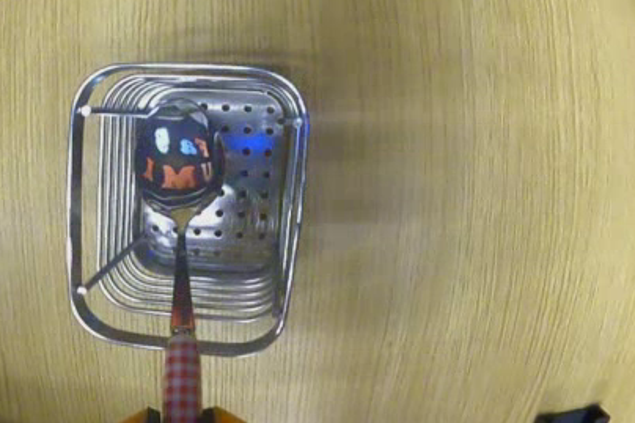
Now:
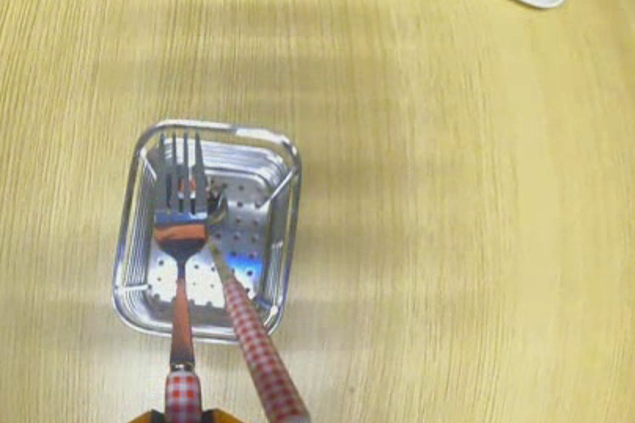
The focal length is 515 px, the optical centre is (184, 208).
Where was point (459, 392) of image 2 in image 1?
[514, 346]
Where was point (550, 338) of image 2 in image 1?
[619, 285]
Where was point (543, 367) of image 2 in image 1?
[607, 317]
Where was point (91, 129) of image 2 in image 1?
[61, 50]
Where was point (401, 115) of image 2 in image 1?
[450, 6]
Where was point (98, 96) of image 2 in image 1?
[63, 9]
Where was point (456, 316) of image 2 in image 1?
[516, 261]
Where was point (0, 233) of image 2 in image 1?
out of view
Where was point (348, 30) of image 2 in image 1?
out of view
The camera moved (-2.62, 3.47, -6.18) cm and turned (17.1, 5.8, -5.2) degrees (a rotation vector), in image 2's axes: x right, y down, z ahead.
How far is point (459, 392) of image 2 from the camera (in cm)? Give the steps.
Same point in image 1: (514, 346)
Lens distortion: too large to triangulate
Estimated depth ≈ 27.0 cm
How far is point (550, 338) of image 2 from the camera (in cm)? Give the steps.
Same point in image 1: (619, 285)
Lens distortion: too large to triangulate
Estimated depth ≈ 26.9 cm
